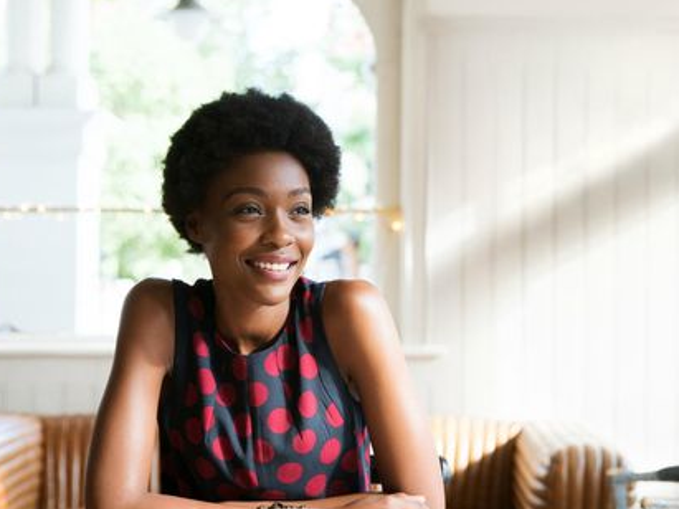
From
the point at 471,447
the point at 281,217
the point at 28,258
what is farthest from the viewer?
the point at 28,258

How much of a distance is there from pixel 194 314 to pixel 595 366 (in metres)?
2.57

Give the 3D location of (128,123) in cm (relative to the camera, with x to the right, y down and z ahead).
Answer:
(-133, -82, 814)

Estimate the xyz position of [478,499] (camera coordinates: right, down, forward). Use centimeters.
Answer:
(43, 77, 405)

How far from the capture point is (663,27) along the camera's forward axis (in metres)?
4.35

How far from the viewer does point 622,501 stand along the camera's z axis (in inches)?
126

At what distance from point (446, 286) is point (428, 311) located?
0.10 m

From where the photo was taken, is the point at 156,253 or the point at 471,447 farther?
the point at 156,253

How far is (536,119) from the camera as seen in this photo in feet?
14.3

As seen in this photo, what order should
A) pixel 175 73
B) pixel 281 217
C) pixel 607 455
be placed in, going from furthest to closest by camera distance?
pixel 175 73
pixel 607 455
pixel 281 217

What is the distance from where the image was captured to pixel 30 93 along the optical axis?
515cm

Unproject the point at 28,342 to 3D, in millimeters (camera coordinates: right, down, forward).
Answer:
(-1096, 312, 4575)

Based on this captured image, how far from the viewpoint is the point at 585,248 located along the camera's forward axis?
14.3 ft

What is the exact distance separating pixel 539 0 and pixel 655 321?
1140 mm

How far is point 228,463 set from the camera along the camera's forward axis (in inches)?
76.5

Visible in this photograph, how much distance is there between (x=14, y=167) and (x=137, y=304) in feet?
11.2

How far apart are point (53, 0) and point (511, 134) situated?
6.43 feet

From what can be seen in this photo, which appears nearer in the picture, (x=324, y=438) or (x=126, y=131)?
(x=324, y=438)

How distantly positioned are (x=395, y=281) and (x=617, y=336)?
2.56 feet

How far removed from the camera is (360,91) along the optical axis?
696 cm

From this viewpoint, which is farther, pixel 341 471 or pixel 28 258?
pixel 28 258

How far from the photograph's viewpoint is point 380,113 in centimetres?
458

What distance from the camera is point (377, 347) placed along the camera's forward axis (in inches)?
79.2
